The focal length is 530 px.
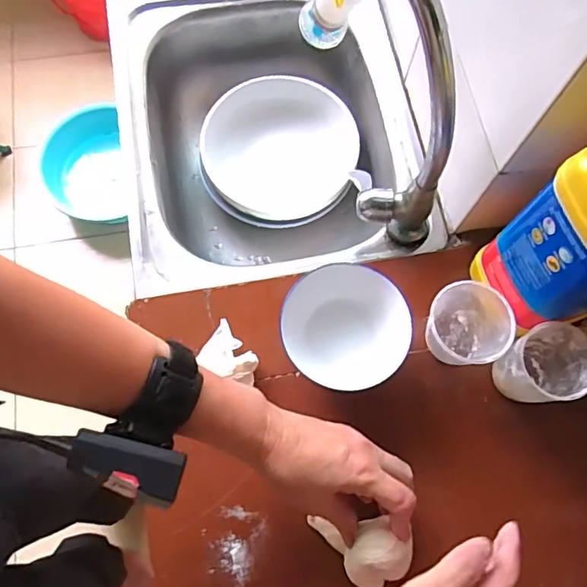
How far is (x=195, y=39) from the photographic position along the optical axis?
67.1 centimetres

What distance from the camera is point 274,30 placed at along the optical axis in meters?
0.683

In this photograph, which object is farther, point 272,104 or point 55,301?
point 272,104

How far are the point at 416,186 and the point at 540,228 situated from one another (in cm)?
12.8

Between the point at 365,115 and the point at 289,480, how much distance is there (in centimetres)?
44.1

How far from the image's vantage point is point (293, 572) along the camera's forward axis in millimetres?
434

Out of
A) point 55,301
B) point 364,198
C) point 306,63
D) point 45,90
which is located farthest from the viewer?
point 45,90

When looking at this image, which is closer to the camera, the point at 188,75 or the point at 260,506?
the point at 260,506

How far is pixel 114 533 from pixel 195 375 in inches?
36.88

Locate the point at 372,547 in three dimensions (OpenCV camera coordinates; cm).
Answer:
(6.0, 19.1, 39.4)

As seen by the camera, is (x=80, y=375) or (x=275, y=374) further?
(x=275, y=374)

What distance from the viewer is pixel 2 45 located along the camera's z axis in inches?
63.01

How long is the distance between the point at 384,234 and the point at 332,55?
28.6 centimetres

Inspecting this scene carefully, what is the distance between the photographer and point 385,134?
60.4cm

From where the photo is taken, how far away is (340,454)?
381mm

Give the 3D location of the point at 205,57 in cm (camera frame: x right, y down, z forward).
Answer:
(-11.5, -30.8, 68.7)

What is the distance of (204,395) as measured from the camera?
0.346 m

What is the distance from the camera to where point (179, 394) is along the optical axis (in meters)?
0.332

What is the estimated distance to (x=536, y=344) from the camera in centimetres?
47.8

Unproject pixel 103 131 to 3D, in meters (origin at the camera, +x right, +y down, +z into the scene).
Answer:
(-0.500, -0.426, 1.386)

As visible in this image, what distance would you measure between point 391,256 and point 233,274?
16.4 centimetres

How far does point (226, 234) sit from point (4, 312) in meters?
0.419

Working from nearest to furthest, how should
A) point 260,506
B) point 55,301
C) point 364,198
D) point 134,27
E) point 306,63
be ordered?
point 55,301 → point 260,506 → point 364,198 → point 134,27 → point 306,63
